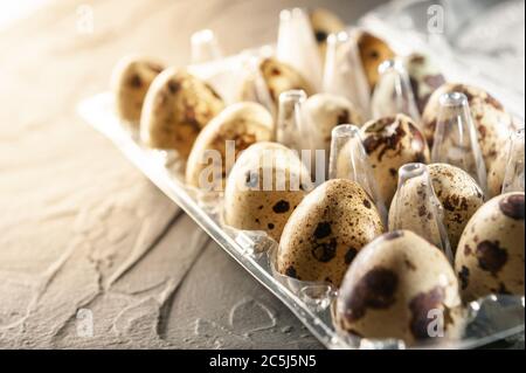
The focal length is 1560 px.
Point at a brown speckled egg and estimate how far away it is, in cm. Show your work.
Location: (400, 291)
Endpoints: (339, 290), (458, 295)
Size in the image = √((458 − 339)² + (295 − 290)²) = 119 px
True size ≈ 2.5 cm
Distance from the camera = focal length × true size ÷ size in the image = 1560 × 2.5 ÷ 119 = 32.8 cm
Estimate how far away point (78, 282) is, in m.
0.397
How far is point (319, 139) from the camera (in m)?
0.407
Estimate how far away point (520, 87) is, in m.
0.475
